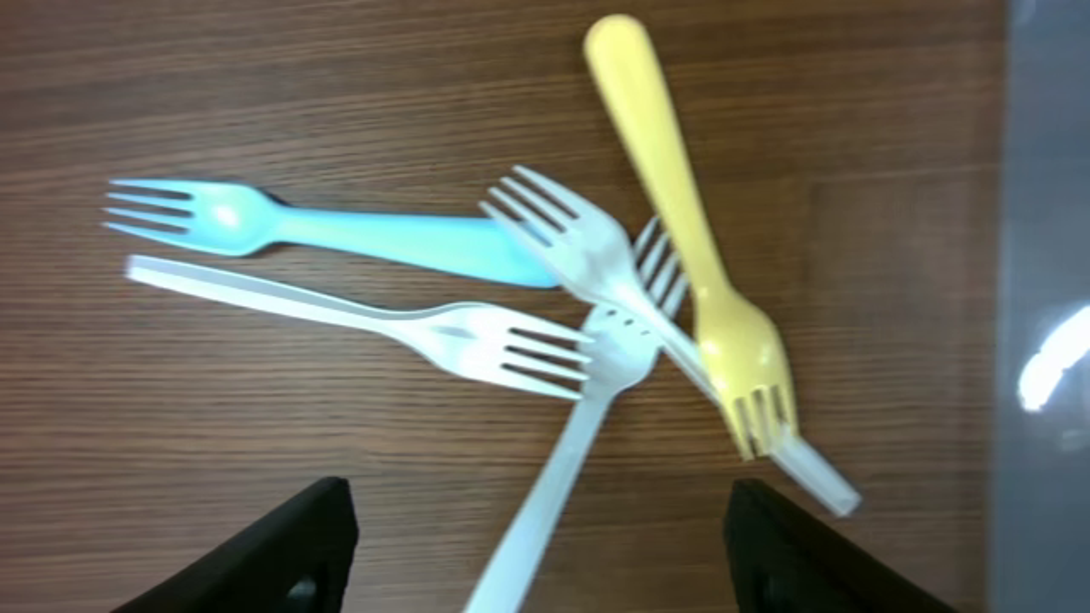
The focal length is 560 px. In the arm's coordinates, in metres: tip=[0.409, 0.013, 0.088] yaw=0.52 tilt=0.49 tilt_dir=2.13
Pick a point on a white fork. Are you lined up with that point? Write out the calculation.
White fork: at (467, 334)
Where the gripper would land: (548, 413)
Error right in the picture ≈ -0.028 m
Error up in the picture ≈ 0.028 m
Picture right, in the arm's axes = (cos(yaw), sin(yaw)) = (cos(0.52), sin(0.52)) = (0.868, 0.497)
Picture up, in the arm's axes = (-sin(yaw), cos(yaw)) = (-0.497, 0.868)
Move = error right × picture right + error up × picture up = -0.028 × (0.868, 0.497) + 0.028 × (-0.497, 0.868) = (-0.038, 0.010) m
Target = tip + move = (0.409, 0.013) + (-0.038, 0.010) = (0.371, 0.023) m
Length of the move = √((-0.038)² + 0.010²) = 0.039 m
Lined up (within 0.02 m)? 0.039 ≥ 0.02, so no
